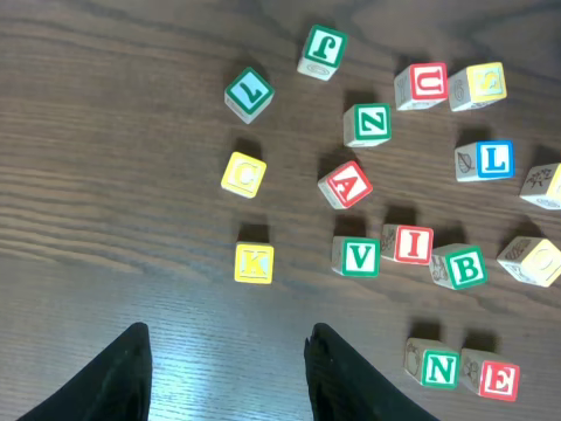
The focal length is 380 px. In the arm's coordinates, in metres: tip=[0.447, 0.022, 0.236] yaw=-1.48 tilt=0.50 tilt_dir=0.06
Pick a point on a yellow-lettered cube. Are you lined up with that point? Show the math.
Yellow-lettered cube: at (244, 170)
Spot straight below the gripper: (219, 261)
Error right in the image ≈ 0.020 m
Error up in the image ≈ 0.076 m
Image right, in the arm's axes = (cos(yaw), sin(yaw)) = (cos(-1.48), sin(-1.48)) = (0.091, -0.996)
Image up, in the arm's axes = (-sin(yaw), cos(yaw)) = (0.996, 0.091)
Move = error right · image right + error up · image up = 0.020 · (0.091, -0.996) + 0.076 · (0.996, 0.091) = (0.078, -0.013) m
Target = tip + move = (0.447, 0.022) + (0.078, -0.013) = (0.525, 0.009) m
Length of the move = √(0.078² + (-0.013)²) = 0.079 m
Lined up (within 0.02 m)? 0.079 ≥ 0.02, so no
